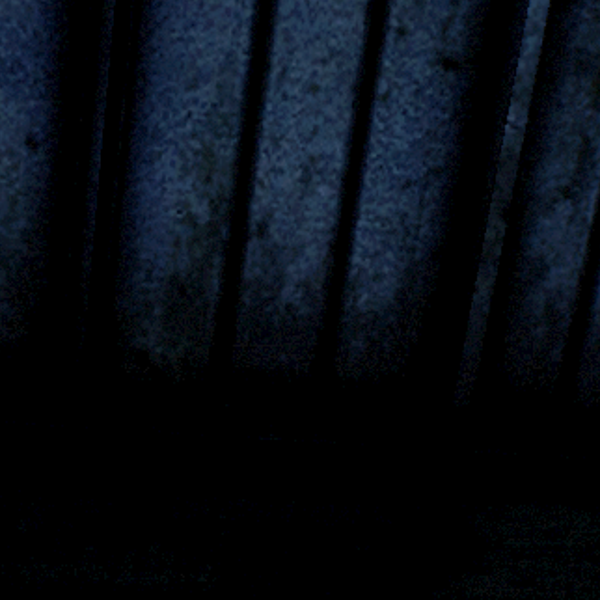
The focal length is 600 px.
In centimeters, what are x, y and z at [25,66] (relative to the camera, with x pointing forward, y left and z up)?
(181, 90, 77)

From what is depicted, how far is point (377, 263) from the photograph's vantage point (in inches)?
88.8

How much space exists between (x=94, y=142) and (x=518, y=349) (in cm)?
179

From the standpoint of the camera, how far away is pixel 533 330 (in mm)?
2475

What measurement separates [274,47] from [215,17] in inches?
8.8

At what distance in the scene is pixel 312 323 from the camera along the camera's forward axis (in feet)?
7.41

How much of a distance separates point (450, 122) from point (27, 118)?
148 cm

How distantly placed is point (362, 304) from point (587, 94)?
1.14 meters

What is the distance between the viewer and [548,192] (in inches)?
92.1

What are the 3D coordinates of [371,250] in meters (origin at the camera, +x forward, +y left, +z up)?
(2.24, -0.26, 0.19)

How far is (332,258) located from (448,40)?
872 millimetres

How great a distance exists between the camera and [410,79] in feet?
6.93

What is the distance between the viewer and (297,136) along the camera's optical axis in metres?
2.07

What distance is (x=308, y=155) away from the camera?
2.10 m

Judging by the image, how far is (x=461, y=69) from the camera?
7.04ft

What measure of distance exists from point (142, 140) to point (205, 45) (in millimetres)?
385

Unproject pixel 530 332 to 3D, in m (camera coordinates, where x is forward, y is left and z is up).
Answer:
(2.47, -0.89, -0.11)

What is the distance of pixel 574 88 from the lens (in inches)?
88.9
